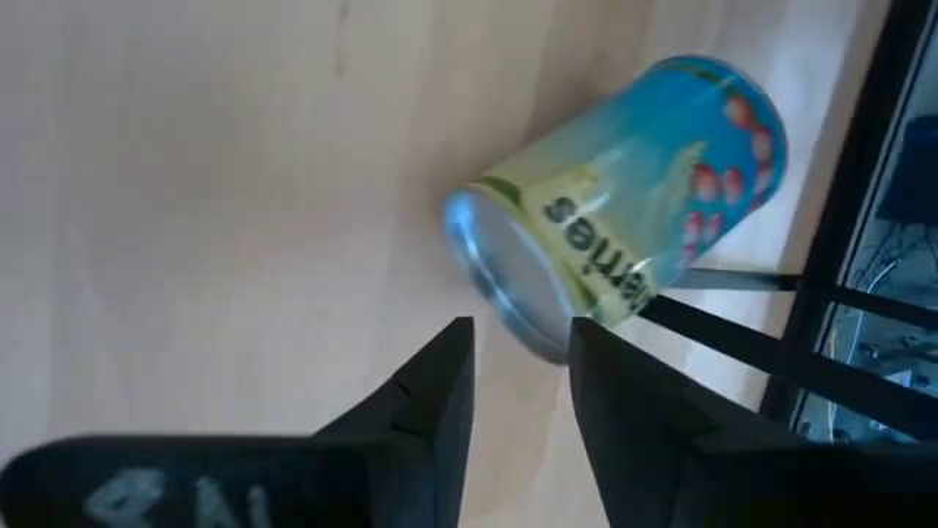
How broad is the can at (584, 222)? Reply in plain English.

The span of the can at (584, 222) from edge to edge is 5.4 centimetres.

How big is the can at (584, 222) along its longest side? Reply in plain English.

Judging from the image, the can at (584, 222) is about 10.8 centimetres long.

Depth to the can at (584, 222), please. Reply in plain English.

Along the camera's viewing axis, the can at (584, 222) is 11.9 centimetres out.

